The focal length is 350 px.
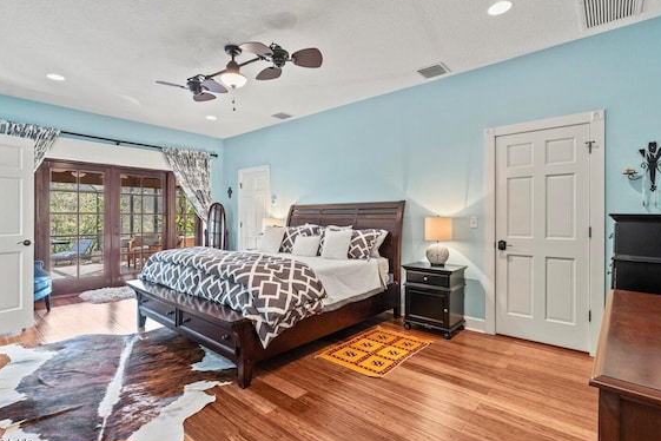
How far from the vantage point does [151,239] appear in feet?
19.9

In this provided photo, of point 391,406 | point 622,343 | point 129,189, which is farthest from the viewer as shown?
point 129,189

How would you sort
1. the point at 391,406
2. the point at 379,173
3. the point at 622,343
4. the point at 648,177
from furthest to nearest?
the point at 379,173
the point at 648,177
the point at 391,406
the point at 622,343

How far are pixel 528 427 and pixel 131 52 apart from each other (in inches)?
171

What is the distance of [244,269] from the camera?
277 cm

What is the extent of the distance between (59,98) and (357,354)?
500 centimetres

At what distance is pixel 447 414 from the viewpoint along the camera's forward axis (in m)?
2.25

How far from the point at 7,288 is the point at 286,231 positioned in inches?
124

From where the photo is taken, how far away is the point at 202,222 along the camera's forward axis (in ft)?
22.1

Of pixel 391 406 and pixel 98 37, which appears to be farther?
pixel 98 37

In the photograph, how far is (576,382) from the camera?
2.68 m

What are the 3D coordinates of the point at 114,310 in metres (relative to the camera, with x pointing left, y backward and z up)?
(2.82, -4.41, -1.17)

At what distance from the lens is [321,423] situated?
2134 millimetres

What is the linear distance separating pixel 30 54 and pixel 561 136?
204 inches

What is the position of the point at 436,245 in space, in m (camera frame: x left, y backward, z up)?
(-1.19, -3.97, -0.28)

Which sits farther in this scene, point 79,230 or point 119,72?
point 79,230

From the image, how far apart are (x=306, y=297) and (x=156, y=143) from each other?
463 cm

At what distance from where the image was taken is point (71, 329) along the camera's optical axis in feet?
12.1

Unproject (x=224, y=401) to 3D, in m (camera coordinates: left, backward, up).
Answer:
(0.73, -2.35, -1.23)

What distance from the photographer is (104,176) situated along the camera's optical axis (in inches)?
215

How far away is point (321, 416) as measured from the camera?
7.24 ft

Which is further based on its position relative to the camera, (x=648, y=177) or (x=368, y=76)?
(x=368, y=76)

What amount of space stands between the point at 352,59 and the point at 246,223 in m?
3.97
